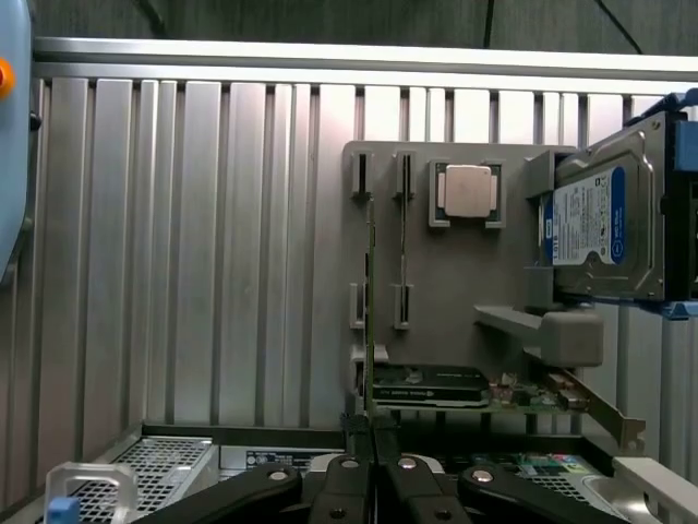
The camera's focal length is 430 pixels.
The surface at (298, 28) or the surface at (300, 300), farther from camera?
The surface at (298, 28).
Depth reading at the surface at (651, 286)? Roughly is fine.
9 inches.
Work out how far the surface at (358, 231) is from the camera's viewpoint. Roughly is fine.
15 inches.
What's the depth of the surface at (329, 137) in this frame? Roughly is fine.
15 inches.
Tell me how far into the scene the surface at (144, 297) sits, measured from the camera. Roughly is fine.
15 inches.
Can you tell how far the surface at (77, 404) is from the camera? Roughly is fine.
15 inches.
